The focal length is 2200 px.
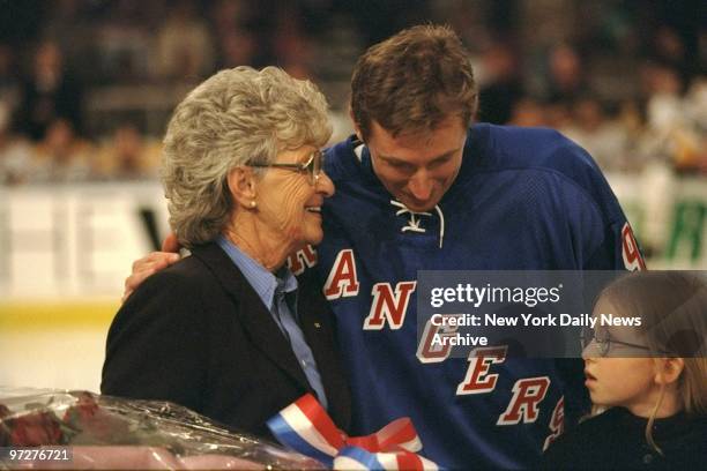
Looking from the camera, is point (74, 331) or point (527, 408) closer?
point (527, 408)

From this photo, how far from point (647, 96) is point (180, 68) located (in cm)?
314

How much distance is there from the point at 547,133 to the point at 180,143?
3.10ft

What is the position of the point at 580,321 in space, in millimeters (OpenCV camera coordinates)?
(449, 170, 4348)

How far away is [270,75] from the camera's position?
14.4 ft

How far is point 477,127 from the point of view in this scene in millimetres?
4848

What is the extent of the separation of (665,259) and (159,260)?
318 inches

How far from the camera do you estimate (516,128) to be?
4.89 meters

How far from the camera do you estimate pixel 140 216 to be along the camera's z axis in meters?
12.2

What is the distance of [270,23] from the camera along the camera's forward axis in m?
15.8

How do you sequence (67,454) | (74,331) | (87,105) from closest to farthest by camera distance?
1. (67,454)
2. (74,331)
3. (87,105)

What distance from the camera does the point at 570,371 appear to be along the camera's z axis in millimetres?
4687

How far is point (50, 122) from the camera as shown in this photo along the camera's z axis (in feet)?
45.1

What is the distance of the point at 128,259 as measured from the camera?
473 inches

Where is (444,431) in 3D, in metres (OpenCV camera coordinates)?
(0.19, 0.41, 4.55)

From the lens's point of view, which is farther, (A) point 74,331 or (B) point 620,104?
(B) point 620,104

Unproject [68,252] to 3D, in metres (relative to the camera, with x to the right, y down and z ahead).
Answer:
(-1.53, 0.09, 11.78)

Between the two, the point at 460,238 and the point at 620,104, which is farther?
the point at 620,104

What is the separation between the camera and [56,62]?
14.4 m

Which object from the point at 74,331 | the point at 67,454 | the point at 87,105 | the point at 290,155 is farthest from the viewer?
the point at 87,105

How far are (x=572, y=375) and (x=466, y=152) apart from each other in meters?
0.53

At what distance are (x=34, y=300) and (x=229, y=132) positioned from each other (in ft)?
25.9

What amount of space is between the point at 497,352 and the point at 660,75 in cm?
955
